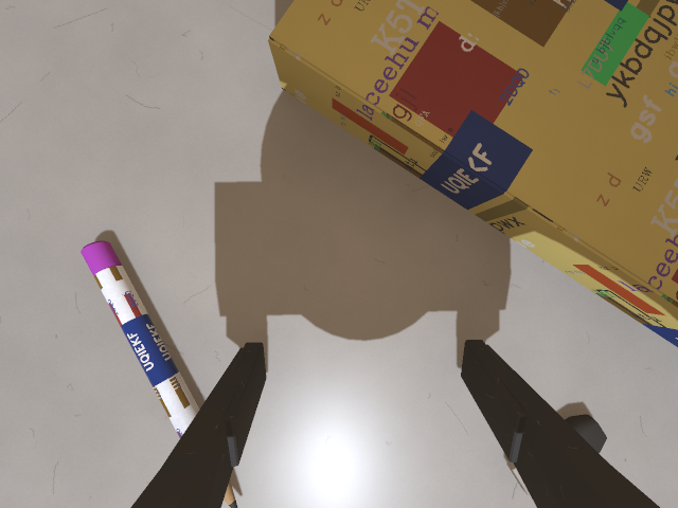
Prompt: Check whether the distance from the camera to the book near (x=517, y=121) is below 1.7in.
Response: no

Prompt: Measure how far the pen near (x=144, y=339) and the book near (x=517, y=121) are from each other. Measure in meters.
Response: roughly 0.159m

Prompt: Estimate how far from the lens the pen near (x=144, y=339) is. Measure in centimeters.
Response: roughly 12.1cm

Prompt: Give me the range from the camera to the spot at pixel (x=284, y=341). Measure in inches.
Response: roughly 5.2in

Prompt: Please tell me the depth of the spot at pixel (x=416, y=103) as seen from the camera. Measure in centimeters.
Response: roughly 10.6cm

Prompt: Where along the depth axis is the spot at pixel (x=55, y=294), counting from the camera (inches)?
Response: roughly 5.1in

